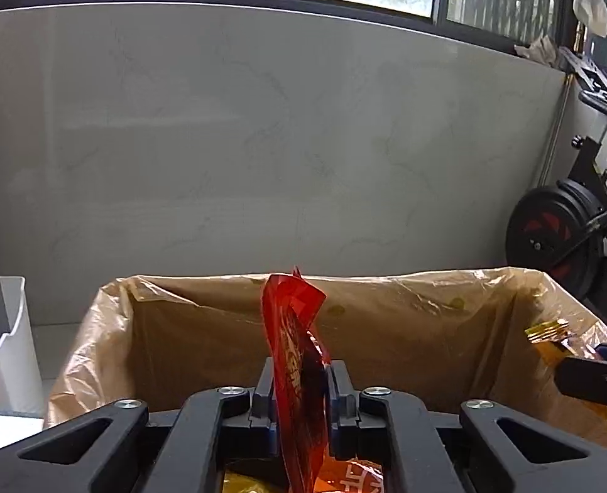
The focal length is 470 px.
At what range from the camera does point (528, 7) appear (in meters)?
1.781

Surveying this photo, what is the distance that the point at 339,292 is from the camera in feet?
0.997

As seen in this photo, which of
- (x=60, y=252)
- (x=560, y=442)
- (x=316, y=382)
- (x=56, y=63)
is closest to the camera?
(x=560, y=442)

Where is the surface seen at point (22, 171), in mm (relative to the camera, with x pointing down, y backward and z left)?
(-225, -1183, 817)

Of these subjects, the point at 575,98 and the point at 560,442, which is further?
the point at 575,98

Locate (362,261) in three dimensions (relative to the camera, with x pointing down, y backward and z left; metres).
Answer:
(0.056, -1.752, -0.219)

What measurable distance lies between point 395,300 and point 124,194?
1200mm

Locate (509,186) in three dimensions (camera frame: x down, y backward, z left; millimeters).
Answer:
(-257, -1854, -872)

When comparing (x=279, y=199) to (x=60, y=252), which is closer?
(x=60, y=252)

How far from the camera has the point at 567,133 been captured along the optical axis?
5.730 ft

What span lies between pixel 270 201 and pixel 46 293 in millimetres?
799

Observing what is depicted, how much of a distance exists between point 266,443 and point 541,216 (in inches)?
69.99

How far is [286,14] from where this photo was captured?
1.281m

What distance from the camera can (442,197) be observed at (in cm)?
175.6

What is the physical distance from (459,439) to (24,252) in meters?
1.495

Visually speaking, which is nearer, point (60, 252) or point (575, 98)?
point (60, 252)

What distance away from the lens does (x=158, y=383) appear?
0.296 m

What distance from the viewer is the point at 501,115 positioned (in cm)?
170.2

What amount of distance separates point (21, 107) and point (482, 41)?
1.646 meters

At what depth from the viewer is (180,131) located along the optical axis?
1.318 m

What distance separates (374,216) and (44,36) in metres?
1.244

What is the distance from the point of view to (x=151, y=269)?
1.465 meters

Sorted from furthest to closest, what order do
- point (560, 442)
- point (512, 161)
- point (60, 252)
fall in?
point (512, 161) → point (60, 252) → point (560, 442)
